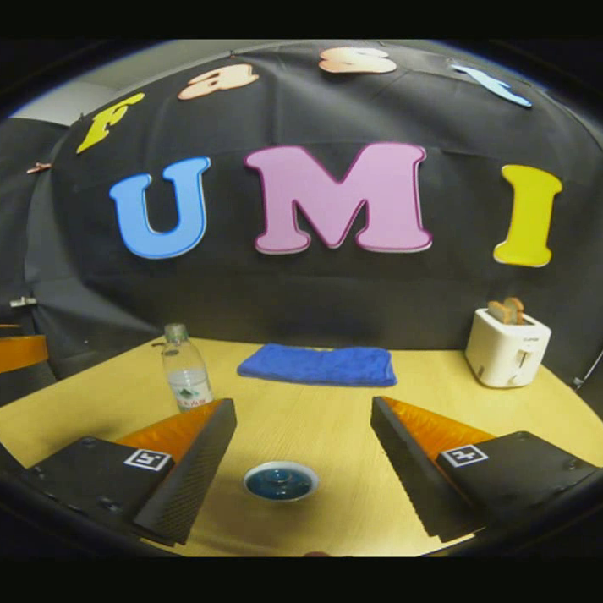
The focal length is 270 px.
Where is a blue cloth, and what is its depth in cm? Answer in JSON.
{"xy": [356, 367], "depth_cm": 56.8}
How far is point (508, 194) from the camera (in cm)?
43.4
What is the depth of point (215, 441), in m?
0.10
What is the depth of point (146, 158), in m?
0.61
